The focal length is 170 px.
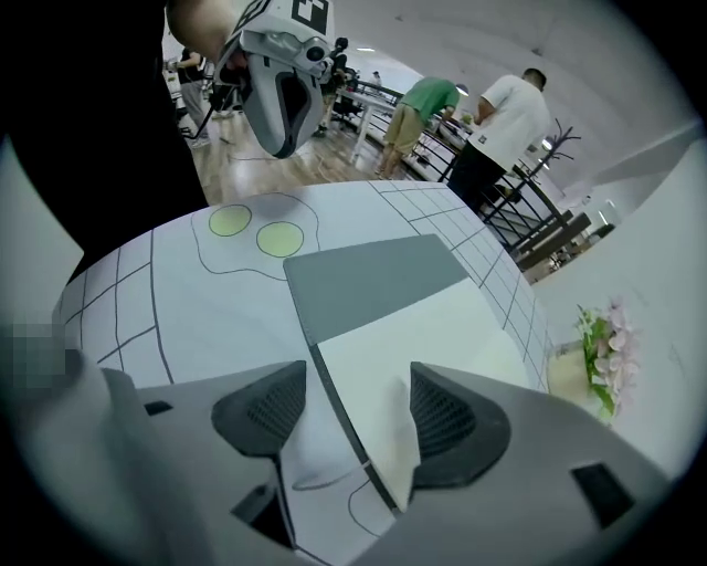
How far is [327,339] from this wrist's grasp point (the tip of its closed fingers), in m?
0.02

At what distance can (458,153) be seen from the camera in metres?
1.24

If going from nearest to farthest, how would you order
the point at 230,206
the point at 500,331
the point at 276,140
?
the point at 276,140, the point at 230,206, the point at 500,331

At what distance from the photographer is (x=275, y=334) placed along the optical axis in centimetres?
11.3

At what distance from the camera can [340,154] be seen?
1.91m

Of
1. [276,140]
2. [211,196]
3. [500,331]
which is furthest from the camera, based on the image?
[211,196]

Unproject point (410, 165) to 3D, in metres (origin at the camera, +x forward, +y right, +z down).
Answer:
(2.235, 0.846, -1.822)

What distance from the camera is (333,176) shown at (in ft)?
5.18

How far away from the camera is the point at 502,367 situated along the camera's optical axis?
0.14 metres

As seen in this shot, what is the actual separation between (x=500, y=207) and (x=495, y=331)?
2.22m

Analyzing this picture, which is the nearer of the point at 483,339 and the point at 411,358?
the point at 411,358

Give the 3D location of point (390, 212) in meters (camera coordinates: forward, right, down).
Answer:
(0.228, 0.049, -0.099)

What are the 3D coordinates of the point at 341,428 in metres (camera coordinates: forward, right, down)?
(0.092, -0.010, 0.102)

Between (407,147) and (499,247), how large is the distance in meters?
1.71

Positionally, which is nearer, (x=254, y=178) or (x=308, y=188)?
(x=308, y=188)

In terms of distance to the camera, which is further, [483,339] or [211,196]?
[211,196]

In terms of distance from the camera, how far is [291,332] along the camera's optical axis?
11.7 cm

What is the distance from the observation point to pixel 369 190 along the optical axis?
0.24 m

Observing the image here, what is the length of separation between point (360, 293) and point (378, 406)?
9.1cm

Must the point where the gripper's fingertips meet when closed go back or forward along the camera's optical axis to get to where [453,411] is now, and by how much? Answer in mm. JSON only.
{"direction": "back", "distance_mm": 59}

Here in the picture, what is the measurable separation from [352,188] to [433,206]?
0.535 ft

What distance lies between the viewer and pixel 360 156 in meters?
2.03

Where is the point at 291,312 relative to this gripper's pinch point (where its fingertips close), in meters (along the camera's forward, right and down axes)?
(0.017, -0.044, -0.029)

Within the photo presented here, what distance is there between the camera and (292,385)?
0.08 m

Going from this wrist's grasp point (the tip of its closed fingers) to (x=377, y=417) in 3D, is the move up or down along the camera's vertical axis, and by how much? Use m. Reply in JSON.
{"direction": "down", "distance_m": 0.044}

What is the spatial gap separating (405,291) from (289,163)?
6.607 feet

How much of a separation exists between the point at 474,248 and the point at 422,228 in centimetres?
12.0
